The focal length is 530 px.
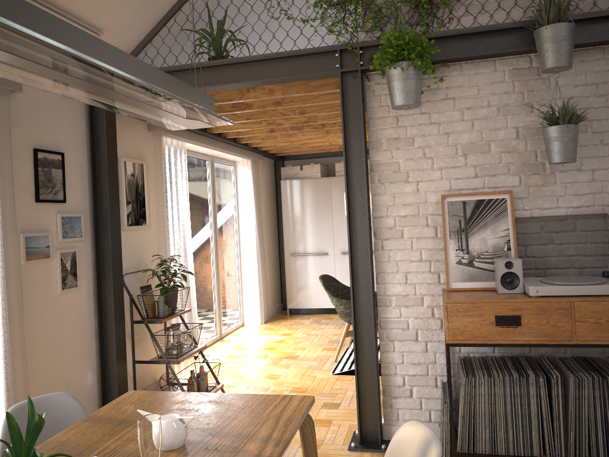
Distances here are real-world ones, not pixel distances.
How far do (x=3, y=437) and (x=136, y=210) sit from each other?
2.63 m

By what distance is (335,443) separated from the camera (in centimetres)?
335

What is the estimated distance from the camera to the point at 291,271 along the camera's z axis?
7.79 m

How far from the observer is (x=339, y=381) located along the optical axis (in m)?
4.58

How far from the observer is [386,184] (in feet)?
11.0

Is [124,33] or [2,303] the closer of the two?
[2,303]

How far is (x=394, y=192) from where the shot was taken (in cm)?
334

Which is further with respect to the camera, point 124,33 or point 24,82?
point 124,33

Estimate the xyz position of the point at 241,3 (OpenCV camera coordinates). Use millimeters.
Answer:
(-509, -1628, 4231)

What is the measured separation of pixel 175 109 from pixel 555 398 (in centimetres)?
236

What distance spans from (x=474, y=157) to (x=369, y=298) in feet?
3.57

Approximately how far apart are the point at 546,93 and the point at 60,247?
3.19 metres

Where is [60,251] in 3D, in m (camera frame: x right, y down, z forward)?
(-1.58, 0.29, 3.42)

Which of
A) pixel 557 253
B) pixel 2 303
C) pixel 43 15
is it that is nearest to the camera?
pixel 43 15

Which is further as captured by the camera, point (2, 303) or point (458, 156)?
point (458, 156)

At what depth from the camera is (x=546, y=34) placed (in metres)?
2.90

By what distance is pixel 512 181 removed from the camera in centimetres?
317

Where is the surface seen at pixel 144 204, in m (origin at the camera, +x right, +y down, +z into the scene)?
(-1.35, -0.01, 4.46)

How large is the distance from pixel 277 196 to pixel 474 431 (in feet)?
19.3

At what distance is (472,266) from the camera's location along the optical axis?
123 inches

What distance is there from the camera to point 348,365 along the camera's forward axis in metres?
5.05

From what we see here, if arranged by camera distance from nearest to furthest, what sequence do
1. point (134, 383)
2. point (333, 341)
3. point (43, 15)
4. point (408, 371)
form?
point (43, 15)
point (408, 371)
point (134, 383)
point (333, 341)

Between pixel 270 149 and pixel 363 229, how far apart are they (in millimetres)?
3975
